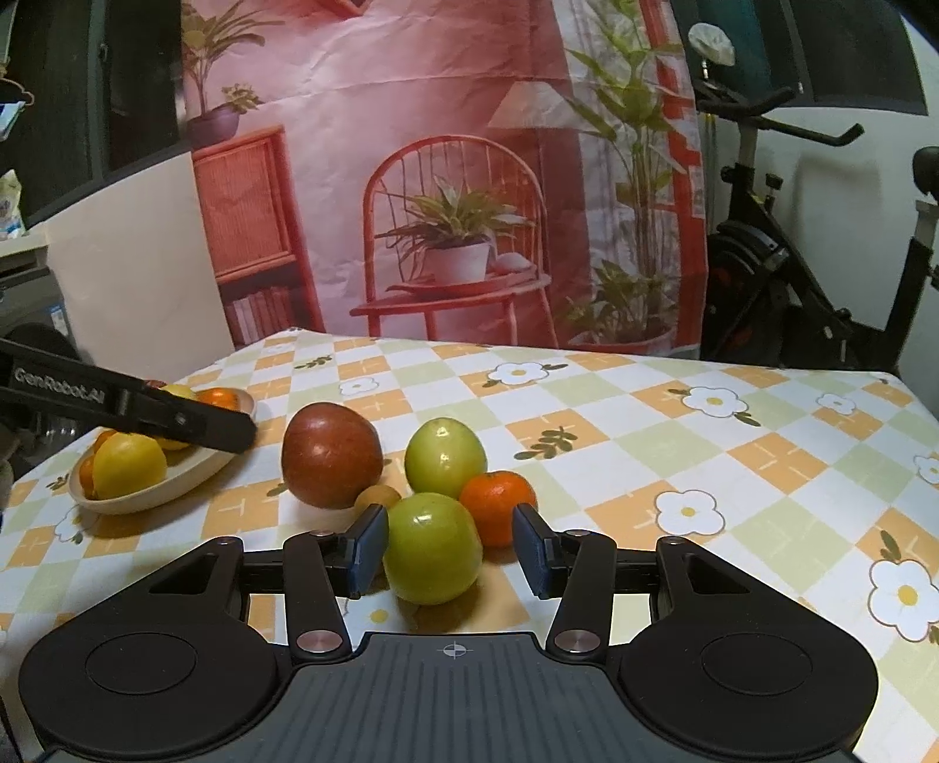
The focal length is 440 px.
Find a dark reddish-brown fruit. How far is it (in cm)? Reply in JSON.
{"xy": [330, 456], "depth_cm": 22.4}
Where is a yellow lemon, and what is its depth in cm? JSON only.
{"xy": [128, 465], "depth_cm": 24.5}
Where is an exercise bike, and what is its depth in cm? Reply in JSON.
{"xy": [767, 311], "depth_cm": 92.7}
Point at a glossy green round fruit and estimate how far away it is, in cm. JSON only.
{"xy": [435, 549], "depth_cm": 15.4}
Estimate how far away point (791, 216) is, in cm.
96.2
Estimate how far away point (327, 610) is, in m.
0.065
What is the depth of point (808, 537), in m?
0.160
